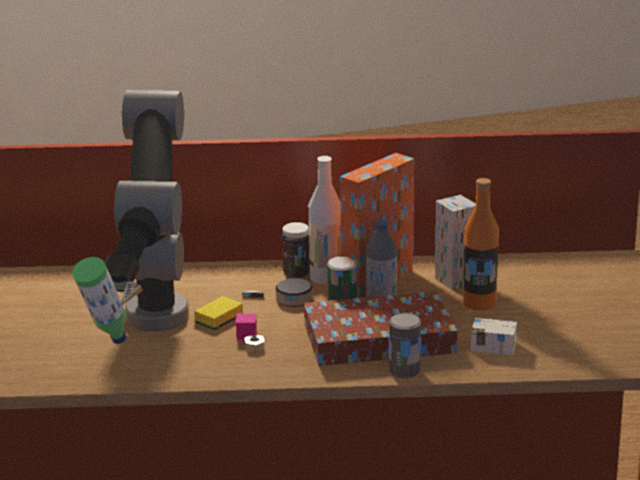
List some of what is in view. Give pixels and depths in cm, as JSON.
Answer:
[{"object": "box", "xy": [375, 203], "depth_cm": 343.8}, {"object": "bottle", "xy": [481, 253], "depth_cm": 336.7}]

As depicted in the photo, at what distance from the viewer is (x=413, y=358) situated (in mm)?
3129

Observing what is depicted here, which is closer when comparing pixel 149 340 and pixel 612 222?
pixel 149 340

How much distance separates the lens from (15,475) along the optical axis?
160.62 inches

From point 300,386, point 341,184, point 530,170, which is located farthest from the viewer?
point 530,170

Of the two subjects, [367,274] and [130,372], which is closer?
[130,372]

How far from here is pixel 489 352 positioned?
3.242m

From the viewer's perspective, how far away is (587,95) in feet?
24.555

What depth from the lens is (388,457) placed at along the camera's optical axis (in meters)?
4.097

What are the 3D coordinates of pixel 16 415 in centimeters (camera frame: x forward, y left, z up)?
(400.3, 80.2, -46.4)

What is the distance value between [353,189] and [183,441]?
1.029 metres

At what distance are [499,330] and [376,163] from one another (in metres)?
0.510

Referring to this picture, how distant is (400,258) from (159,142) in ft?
2.293

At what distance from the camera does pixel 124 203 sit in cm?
301.8

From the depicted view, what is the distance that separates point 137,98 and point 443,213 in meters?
0.749

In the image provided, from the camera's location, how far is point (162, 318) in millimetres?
3344

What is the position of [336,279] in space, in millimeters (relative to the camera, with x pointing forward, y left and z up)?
(3368, -37, -88)

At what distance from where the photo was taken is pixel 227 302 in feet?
11.202
